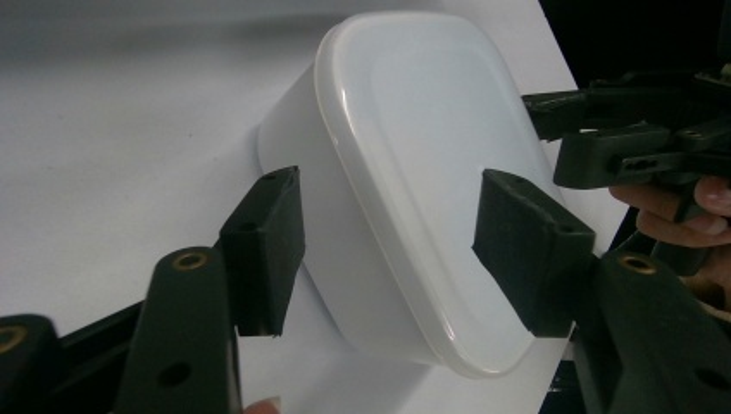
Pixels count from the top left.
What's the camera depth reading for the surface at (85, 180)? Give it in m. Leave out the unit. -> 0.113
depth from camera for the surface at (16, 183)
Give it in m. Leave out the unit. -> 0.102
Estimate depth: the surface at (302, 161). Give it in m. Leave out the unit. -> 0.126
